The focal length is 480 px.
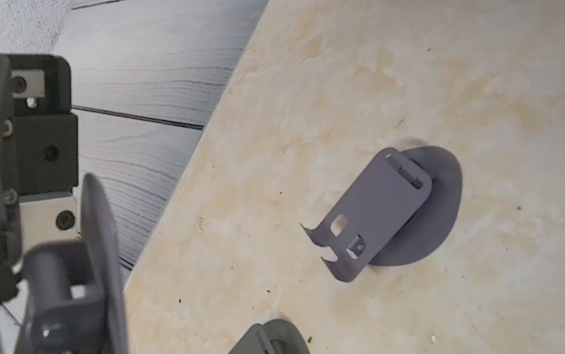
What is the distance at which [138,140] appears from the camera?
2.231 feet

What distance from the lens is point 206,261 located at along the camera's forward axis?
493 mm

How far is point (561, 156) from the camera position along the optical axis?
306 mm

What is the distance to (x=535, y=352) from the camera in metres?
0.27

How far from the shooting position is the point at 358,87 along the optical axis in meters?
0.44

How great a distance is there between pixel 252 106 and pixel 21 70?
39.8 cm

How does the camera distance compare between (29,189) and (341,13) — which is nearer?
(29,189)

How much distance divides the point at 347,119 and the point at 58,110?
0.988 feet

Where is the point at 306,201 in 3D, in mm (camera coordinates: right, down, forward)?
(15, 20, 425)

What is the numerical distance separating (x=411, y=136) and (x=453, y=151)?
0.03 meters

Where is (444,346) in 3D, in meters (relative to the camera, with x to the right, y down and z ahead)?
(0.083, 0.087, 0.301)

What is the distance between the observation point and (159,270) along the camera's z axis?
21.67 inches

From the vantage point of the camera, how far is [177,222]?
1.863 ft

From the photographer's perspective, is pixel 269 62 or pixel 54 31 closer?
pixel 269 62

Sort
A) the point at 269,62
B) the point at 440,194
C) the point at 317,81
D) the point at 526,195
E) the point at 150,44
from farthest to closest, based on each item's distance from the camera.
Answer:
the point at 150,44, the point at 269,62, the point at 317,81, the point at 440,194, the point at 526,195

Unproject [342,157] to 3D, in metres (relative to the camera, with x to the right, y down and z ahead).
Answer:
(0.041, -0.013, 0.416)

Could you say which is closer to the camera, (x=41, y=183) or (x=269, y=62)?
(x=41, y=183)

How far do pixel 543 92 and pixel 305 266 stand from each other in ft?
0.57

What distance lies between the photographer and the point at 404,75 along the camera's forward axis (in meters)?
0.41

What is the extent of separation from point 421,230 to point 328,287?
0.07 meters

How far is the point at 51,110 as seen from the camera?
0.16 meters

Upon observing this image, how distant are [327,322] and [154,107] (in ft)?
1.41

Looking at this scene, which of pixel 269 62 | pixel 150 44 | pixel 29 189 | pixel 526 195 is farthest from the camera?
pixel 150 44
